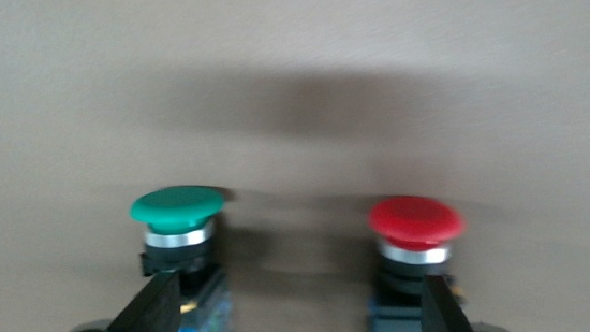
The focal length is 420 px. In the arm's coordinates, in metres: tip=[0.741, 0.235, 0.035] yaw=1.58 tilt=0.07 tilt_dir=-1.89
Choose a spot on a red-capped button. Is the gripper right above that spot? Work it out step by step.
Red-capped button: at (413, 224)
Where the gripper would land: (314, 249)
Error right in the picture ~ 0.043 m
Error up in the picture ~ 0.022 m
Picture right, in the arm's axes = (cos(yaw), sin(yaw)) = (cos(1.58), sin(1.58)) = (-0.009, 1.000)
Picture up, in the arm's axes = (-sin(yaw), cos(yaw)) = (-1.000, -0.009)
Move = error right * picture right + error up * picture up = 0.043 * (-0.009, 1.000) + 0.022 * (-1.000, -0.009) = (-0.022, 0.043) m
Target = tip + move = (0.741, 0.235) + (-0.022, 0.043) = (0.719, 0.278) m
Distance to move = sqrt((-0.022)**2 + 0.043**2) = 0.048 m
Lined up (within 0.02 m)? 0.048 >= 0.02, so no
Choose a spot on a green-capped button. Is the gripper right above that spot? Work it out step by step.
Green-capped button: at (177, 210)
Where the gripper would land: (314, 249)
Error right in the picture ~ -0.054 m
Error up in the picture ~ 0.027 m
Picture right, in the arm's axes = (cos(yaw), sin(yaw)) = (cos(1.58), sin(1.58)) = (-0.009, 1.000)
Picture up, in the arm's axes = (-sin(yaw), cos(yaw)) = (-1.000, -0.009)
Move = error right * picture right + error up * picture up = -0.054 * (-0.009, 1.000) + 0.027 * (-1.000, -0.009) = (-0.027, -0.054) m
Target = tip + move = (0.741, 0.235) + (-0.027, -0.054) = (0.714, 0.181) m
Distance to move = sqrt((-0.027)**2 + (-0.054)**2) = 0.060 m
Lined up (within 0.02 m)? 0.060 >= 0.02, so no
